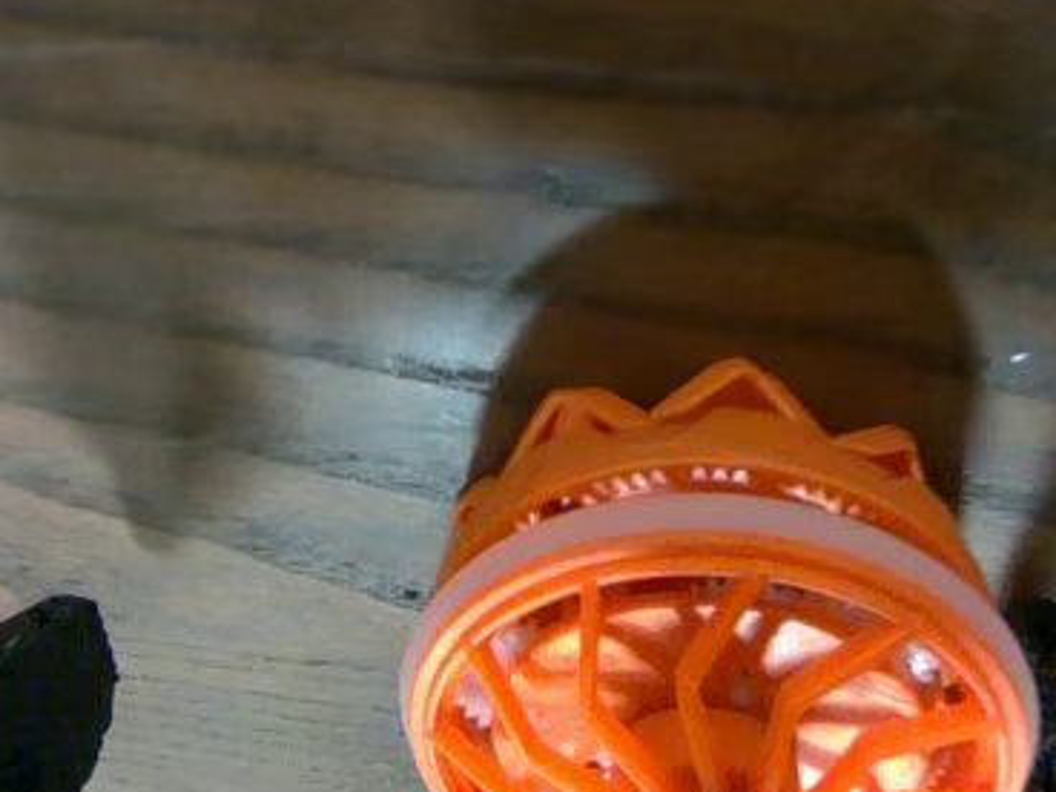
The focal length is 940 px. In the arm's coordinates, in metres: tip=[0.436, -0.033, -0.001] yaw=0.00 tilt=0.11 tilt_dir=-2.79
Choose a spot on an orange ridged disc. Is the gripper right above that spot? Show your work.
Orange ridged disc: pixel (715, 658)
Going straight down, the gripper lands at: (526, 650)
Offset right in the image ≈ 0.016 m
Offset up in the image ≈ 0.019 m
Image right, in the arm's axes = (cos(yaw), sin(yaw)) = (cos(0.00), sin(0.00)) = (1.000, 0.000)
Image up, in the arm's axes = (-sin(yaw), cos(yaw)) = (0.000, 1.000)
Move = offset right · image right + offset up · image up = 0.016 · (1.000, 0.000) + 0.019 · (0.000, 1.000) = (0.016, 0.019) m
New position = tip + move = (0.436, -0.033) + (0.016, 0.019) = (0.452, -0.014) m
Length of the move = √(0.016² + 0.019²) = 0.025 m
Lined up (within 0.02 m)? 0.025 ≥ 0.02, so no
